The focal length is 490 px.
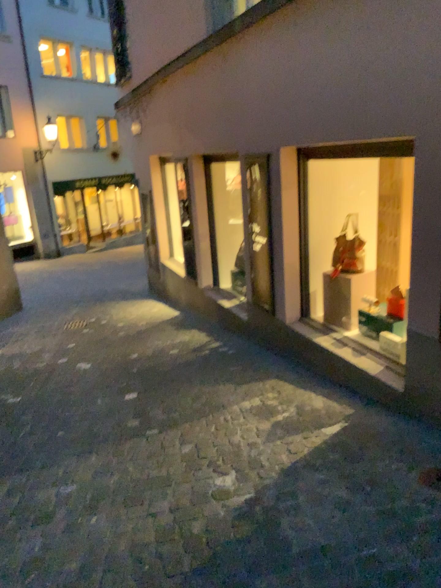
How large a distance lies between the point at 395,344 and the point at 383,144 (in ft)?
4.67

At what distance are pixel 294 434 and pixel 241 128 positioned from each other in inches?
113

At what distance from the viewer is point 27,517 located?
2324 millimetres

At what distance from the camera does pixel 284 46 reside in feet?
11.9

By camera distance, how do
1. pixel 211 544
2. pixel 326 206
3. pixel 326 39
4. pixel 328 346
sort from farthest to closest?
pixel 326 206 → pixel 328 346 → pixel 326 39 → pixel 211 544

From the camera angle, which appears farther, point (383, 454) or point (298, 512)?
point (383, 454)

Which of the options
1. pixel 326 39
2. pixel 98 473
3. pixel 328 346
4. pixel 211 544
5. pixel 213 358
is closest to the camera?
pixel 211 544

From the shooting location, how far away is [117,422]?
10.9 feet

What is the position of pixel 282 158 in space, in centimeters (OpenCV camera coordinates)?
(51, -104, 394)

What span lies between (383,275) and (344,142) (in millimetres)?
1792

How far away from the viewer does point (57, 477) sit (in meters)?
2.69

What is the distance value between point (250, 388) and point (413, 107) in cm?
218

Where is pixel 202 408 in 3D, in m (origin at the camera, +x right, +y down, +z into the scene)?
(-0.12, 0.84, 3.37)

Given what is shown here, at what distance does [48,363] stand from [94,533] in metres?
3.07

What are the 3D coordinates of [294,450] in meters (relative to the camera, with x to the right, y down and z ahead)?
(0.41, 0.89, 2.67)

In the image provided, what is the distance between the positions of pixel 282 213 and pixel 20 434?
258cm

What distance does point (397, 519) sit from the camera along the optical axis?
2.00 meters

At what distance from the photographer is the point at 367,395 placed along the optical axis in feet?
10.7

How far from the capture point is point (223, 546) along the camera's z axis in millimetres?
1931

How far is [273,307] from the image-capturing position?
174 inches

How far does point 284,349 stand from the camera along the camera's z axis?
4473 mm

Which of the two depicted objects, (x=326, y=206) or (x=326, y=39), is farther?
(x=326, y=206)

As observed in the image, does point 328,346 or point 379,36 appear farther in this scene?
point 328,346
